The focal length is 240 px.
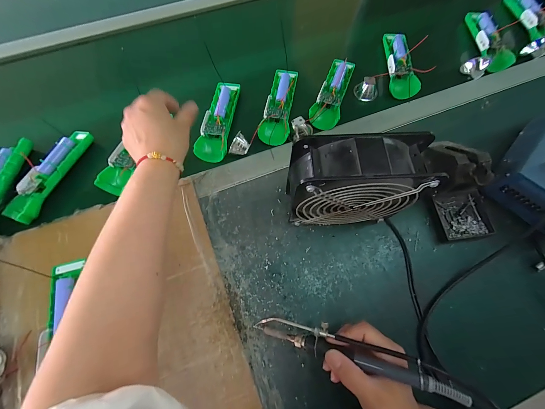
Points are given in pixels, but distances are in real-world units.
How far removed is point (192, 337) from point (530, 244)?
18.38 inches

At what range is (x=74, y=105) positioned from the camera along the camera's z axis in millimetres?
807

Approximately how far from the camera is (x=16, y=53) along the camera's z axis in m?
0.476

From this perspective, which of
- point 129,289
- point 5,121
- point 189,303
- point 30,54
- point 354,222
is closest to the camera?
point 129,289

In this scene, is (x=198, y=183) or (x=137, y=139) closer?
(x=137, y=139)

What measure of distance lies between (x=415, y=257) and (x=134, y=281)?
345 millimetres

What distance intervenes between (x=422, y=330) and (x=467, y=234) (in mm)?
147

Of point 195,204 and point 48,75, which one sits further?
point 48,75

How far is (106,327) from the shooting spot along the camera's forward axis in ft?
0.564

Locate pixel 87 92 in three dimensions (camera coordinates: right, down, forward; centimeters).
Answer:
(-62.7, -38.1, 82.3)

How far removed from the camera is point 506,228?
1.140 feet

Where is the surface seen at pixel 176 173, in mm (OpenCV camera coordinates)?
(-105, -34, 266)

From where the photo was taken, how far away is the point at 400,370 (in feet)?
0.742

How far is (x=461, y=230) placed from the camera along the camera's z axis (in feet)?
1.126

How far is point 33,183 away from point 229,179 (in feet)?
0.902

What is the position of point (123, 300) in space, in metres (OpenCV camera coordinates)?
(-0.114, 0.074, 0.185)

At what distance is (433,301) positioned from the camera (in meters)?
0.321

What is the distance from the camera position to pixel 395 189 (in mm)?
246

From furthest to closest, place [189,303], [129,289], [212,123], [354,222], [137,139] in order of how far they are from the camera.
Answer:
[212,123] > [354,222] > [189,303] > [137,139] > [129,289]

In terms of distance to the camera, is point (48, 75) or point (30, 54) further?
point (48, 75)

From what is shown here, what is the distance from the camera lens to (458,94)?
0.446 metres

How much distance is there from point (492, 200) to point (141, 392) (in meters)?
0.458

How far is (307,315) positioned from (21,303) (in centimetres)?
36.4
